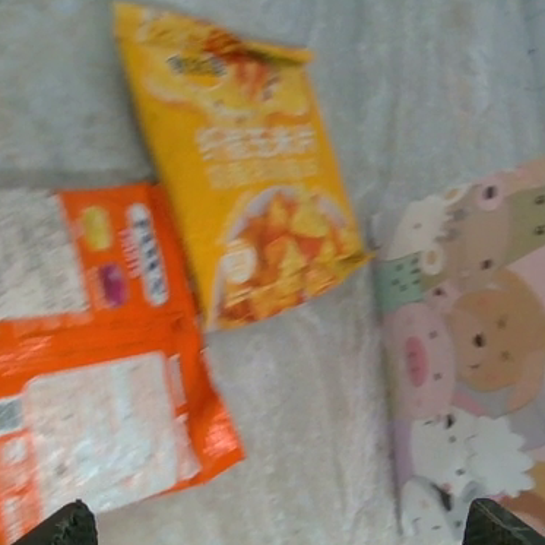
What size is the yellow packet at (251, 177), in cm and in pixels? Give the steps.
Actual span ~ 14.5 cm
Opposite edges: (206, 22), (289, 307)
Apparent span = sqrt((289 - 206)**2 + (307 - 22)**2) = 297 px
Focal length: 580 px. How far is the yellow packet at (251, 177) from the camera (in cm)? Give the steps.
Depth = focal length * actual span / apparent span = 580 * 14.5 / 297 = 28.3 cm
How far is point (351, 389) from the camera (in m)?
0.345
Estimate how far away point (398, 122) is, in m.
0.418
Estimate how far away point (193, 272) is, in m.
0.260
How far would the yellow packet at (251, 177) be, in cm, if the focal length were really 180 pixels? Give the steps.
Depth = focal length * actual span / apparent span = 180 * 14.5 / 297 = 8.8 cm
